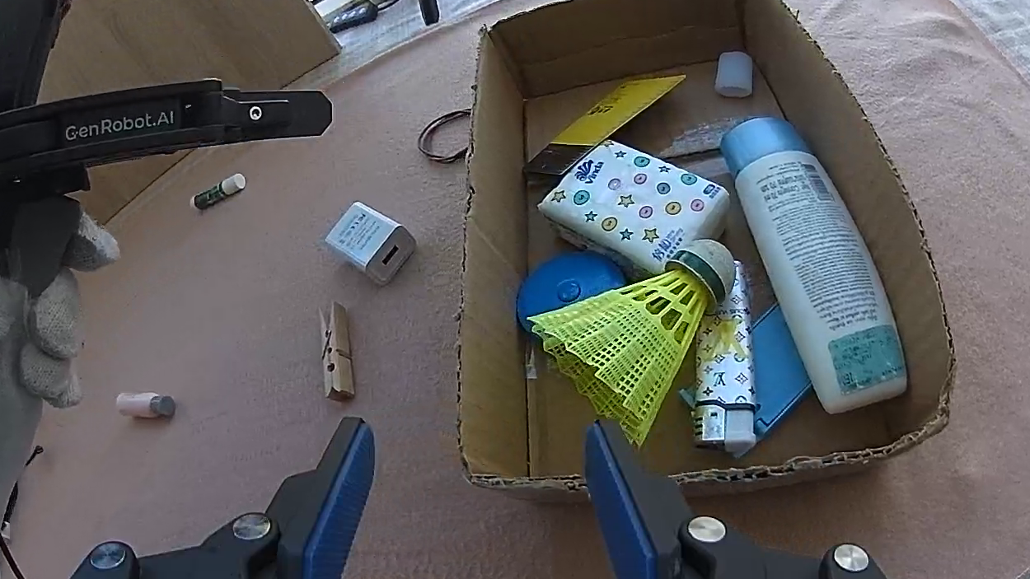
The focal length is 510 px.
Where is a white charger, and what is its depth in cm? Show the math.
Position in the image: (370, 243)
Endpoints: (353, 265), (389, 218)
Span in the image = √((389 - 353)² + (265 - 218)²) = 59 px
Physical span ≈ 3.4 cm
Distance from the camera = focal length · physical span / span in the image = 510 · 3.4 / 59 = 29.4 cm
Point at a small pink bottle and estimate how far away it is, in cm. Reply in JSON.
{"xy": [143, 405], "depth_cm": 33.2}
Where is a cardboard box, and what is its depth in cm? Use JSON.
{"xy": [484, 239], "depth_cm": 21.7}
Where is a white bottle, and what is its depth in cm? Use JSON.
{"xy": [813, 255], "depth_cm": 16.3}
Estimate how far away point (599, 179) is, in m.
0.229
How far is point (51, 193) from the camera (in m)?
0.125
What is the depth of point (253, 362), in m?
0.320
